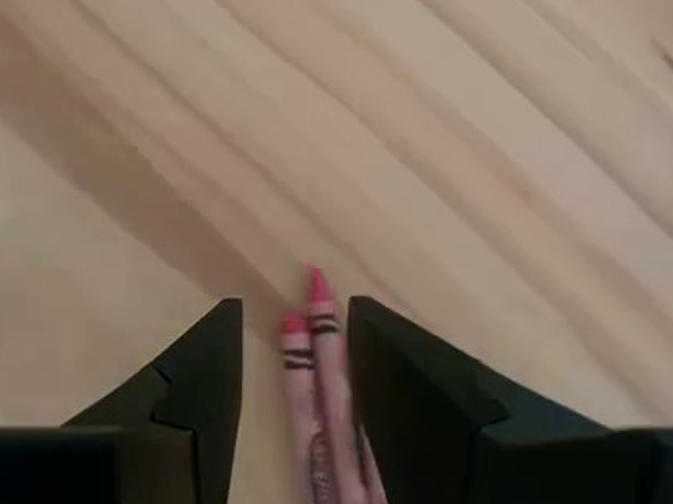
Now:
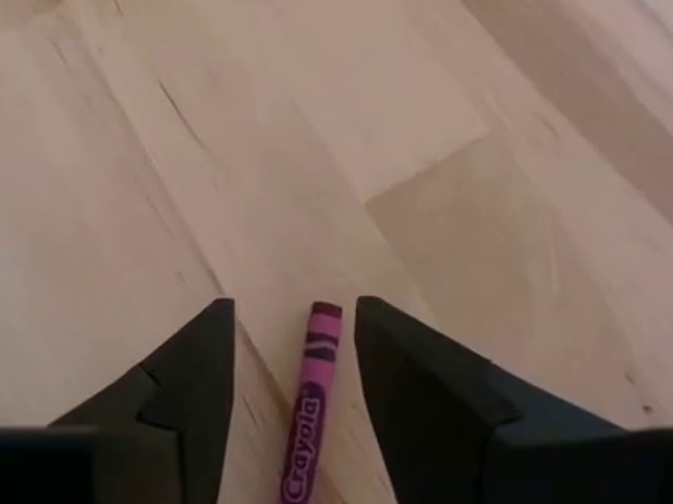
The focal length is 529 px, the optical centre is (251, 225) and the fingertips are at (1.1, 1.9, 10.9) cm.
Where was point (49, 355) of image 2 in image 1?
out of view
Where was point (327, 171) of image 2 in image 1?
out of view
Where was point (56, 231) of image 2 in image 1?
out of view
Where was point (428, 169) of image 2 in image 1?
out of view
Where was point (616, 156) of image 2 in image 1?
[124, 218]
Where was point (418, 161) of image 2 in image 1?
out of view
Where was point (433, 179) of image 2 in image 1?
out of view
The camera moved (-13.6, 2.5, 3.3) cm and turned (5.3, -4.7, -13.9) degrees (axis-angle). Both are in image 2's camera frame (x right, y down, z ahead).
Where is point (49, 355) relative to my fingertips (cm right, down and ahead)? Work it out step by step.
In image 1: out of view, so can't triangulate
Depth by eye ≈ 13.6 cm
Right of the camera = (x − centre x) × depth / focal length = (49 − 251) × 13.6 / 529 = -5.2 cm
Down from the camera = (y − centre y) × depth / focal length = (355 − 225) × 13.6 / 529 = 3.3 cm
Offset = (right, down, depth) − fingertips = (-5.2, 3.3, 13.6) − (1.1, 1.9, 10.9) = (-6.3, 1.4, 2.7) cm
Would closing now pinch that exact spot? no
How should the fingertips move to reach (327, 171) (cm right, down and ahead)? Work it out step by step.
In image 1: out of view, so can't triangulate
Depth by eye ≈ 15.1 cm
Right of the camera = (x − centre x) × depth / focal length = (327 − 251) × 15.1 / 529 = 2.2 cm
Down from the camera = (y − centre y) × depth / focal length = (171 − 225) × 15.1 / 529 = -1.5 cm
Offset = (right, down, depth) − fingertips = (2.2, -1.5, 15.1) − (1.1, 1.9, 10.9) = (1.1, -3.4, 4.2) cm
Would closing now pinch that exact spot? no
